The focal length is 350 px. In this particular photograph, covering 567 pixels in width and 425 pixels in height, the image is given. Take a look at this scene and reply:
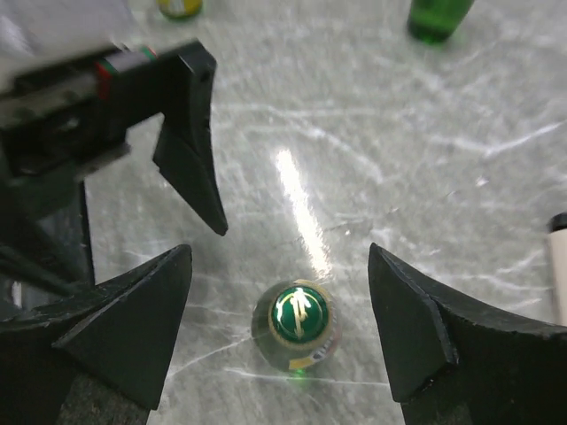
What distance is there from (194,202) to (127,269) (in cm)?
14.6

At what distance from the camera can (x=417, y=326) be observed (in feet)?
0.290

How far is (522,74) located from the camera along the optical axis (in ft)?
1.394

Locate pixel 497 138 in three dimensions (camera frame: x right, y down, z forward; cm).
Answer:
(23.7, -8.2, 39.4)

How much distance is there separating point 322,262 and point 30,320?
0.947 ft

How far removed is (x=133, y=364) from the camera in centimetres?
9.6

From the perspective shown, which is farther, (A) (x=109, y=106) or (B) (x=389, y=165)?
(B) (x=389, y=165)

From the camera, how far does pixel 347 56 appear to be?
0.436m

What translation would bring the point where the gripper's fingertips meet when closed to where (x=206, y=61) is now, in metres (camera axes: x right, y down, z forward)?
(-0.041, -0.101, 0.043)

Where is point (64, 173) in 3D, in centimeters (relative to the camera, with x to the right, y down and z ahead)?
(-12.3, -2.0, 18.7)

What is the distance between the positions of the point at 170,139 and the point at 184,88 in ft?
0.148

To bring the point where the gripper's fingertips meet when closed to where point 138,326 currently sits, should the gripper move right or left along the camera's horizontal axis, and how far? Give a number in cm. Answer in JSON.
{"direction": "left", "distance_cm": 3.8}

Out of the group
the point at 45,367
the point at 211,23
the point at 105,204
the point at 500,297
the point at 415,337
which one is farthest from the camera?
the point at 211,23

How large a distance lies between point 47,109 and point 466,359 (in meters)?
0.179

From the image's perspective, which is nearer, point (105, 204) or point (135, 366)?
point (135, 366)

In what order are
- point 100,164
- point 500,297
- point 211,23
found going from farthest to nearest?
point 211,23 → point 500,297 → point 100,164

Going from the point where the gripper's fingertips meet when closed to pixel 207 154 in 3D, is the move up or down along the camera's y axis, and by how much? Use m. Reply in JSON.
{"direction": "up", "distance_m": 0.055}

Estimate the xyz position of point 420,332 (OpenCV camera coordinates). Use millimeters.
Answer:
(33, 31, 87)

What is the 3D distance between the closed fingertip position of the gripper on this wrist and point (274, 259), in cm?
20.1

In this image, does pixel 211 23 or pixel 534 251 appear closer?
pixel 534 251

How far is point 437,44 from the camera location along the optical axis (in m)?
0.441

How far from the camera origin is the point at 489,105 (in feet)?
1.342

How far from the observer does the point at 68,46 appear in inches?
5.96

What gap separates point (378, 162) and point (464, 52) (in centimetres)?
20.0

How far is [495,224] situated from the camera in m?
0.358

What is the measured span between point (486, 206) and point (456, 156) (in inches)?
2.53

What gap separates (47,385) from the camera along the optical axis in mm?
64
